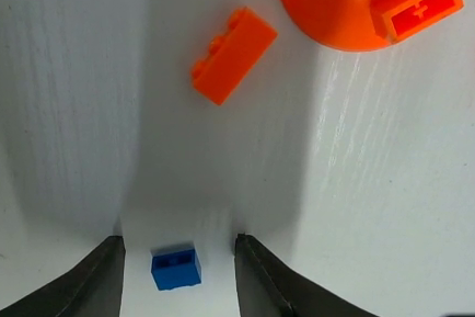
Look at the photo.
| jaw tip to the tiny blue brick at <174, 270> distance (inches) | 0.3 |
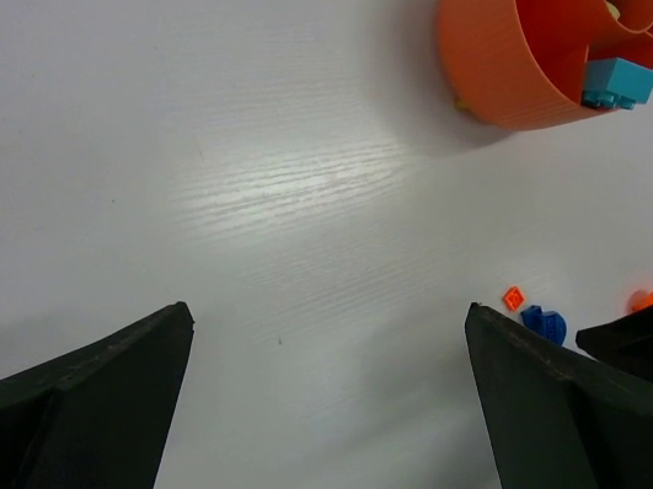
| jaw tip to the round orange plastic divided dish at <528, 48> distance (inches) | 9.1 |
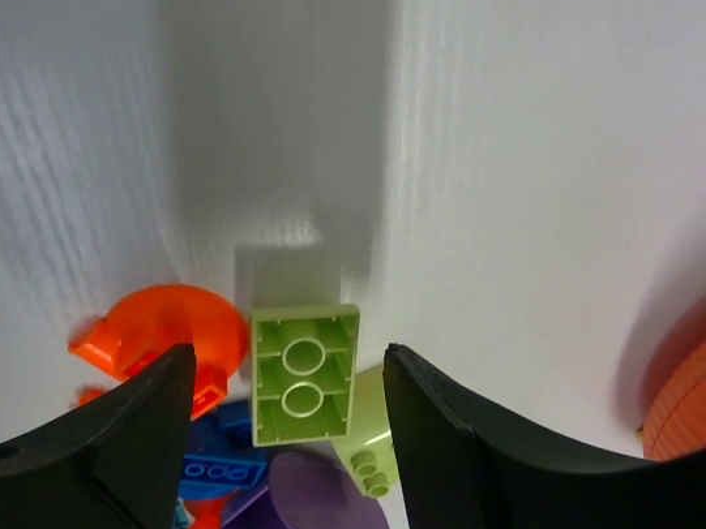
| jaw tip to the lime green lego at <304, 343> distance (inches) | 0.4 |
